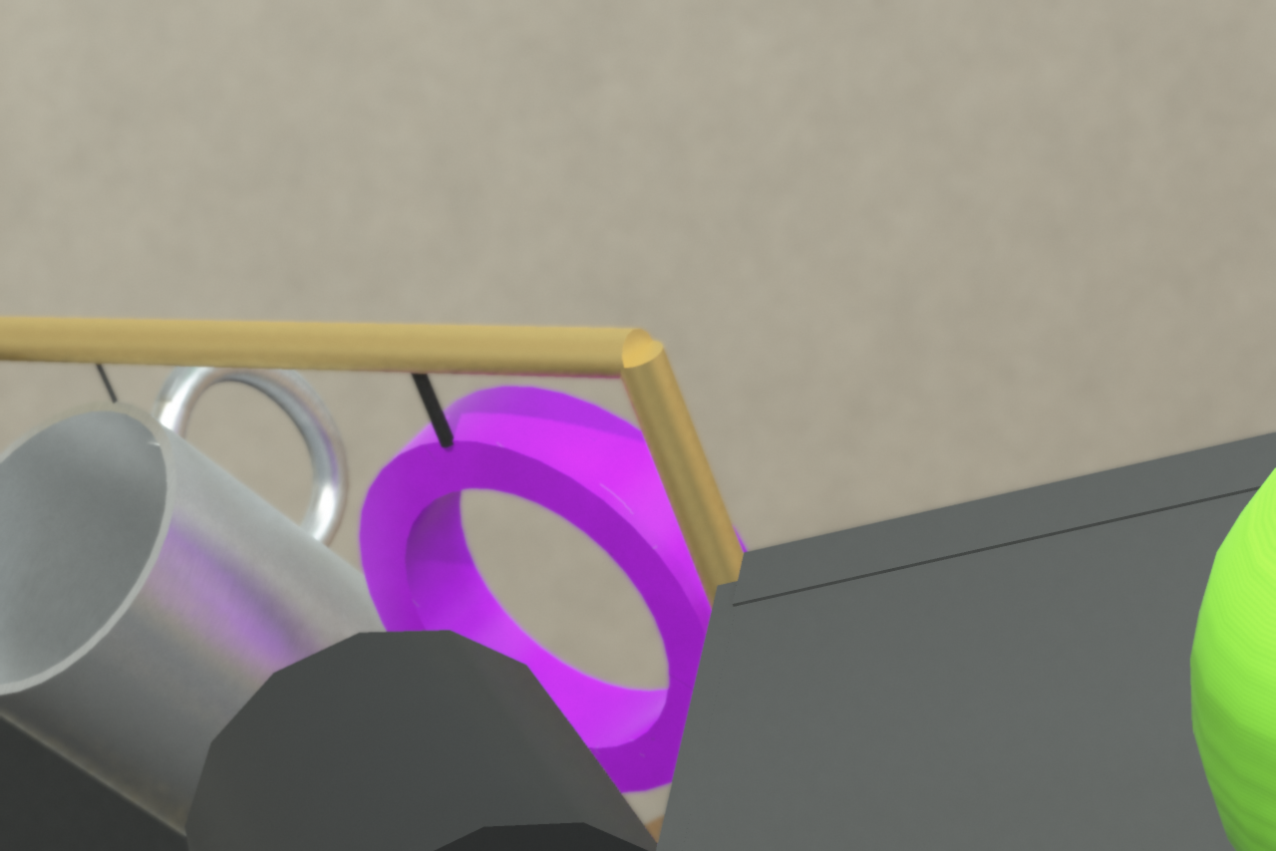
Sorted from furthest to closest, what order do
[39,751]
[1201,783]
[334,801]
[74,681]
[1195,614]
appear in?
[39,751] > [74,681] > [334,801] > [1195,614] > [1201,783]

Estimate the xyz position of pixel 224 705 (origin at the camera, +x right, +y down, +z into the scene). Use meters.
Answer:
(-0.103, 0.069, 1.008)

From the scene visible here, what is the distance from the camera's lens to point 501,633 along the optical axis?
3.338 ft

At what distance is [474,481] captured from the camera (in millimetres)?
960

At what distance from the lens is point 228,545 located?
1.003 m

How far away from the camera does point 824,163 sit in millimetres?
3160

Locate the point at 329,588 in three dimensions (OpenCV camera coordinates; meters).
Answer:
(-0.079, 0.042, 1.035)

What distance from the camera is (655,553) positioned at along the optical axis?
938 millimetres

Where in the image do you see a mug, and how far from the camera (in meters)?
(190, 597), 0.992 meters

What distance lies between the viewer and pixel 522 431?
0.951 metres

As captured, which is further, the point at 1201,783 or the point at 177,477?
the point at 177,477

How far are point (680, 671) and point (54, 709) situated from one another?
6.22 inches

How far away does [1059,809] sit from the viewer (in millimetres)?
528

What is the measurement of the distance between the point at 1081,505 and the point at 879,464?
2.673m

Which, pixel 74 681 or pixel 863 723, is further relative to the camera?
pixel 74 681

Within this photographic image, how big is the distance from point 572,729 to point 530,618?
96.65 inches

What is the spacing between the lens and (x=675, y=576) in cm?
93.9
